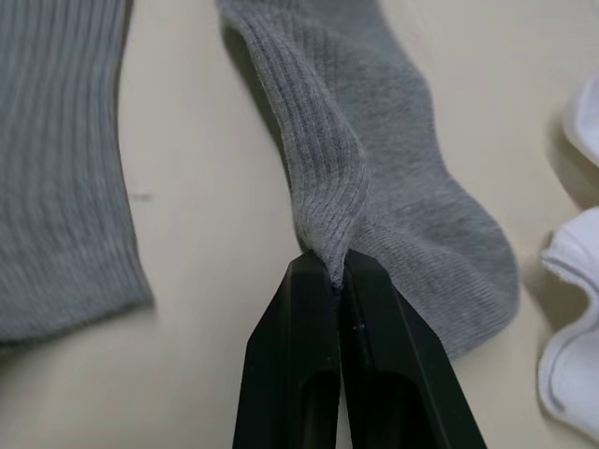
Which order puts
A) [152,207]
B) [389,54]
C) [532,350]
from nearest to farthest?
[152,207] → [532,350] → [389,54]

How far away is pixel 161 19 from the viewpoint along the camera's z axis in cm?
12.0

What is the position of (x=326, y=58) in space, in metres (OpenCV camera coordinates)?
(0.008, -0.054, 0.120)

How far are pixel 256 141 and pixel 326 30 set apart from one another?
48 mm

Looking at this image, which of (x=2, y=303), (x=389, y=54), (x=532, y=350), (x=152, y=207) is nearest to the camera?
(x=2, y=303)

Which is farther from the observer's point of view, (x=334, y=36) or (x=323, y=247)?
(x=334, y=36)

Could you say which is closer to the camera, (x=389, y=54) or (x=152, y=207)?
(x=152, y=207)

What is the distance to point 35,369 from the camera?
76mm

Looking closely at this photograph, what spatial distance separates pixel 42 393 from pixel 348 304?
0.066 metres

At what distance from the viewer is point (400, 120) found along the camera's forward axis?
4.94 inches

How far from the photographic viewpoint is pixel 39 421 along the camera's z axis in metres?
0.074

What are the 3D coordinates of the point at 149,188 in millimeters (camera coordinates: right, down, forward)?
(-41, -9, 99)

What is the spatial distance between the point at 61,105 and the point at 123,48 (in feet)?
0.096

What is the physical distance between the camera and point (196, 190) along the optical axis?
0.102 meters

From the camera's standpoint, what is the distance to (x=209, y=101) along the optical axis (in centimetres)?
11.2

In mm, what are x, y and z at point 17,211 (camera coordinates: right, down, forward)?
(-64, -3, 81)

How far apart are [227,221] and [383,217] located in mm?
44

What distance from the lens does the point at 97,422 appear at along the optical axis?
0.253 ft

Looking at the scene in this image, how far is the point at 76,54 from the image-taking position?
0.339 ft

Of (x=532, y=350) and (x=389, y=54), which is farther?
(x=389, y=54)

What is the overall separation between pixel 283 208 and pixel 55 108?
0.215 feet

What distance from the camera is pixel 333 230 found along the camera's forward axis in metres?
0.093

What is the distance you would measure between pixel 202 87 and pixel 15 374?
0.288ft
